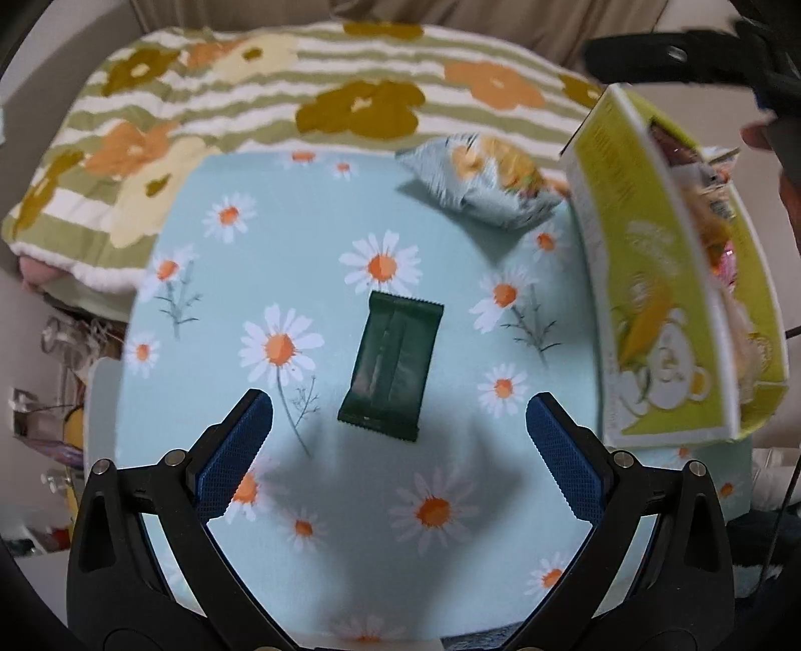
[request] What is the length of the dark green packet at its widest or tallest, whichever is longer?
[reply] 10.2cm
[request] Is the dark green packet or the green-striped flowered quilt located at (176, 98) the nearer one?
[reply] the dark green packet
[request] Does the dark green packet surpass 10cm in width? (yes/no)
[reply] no
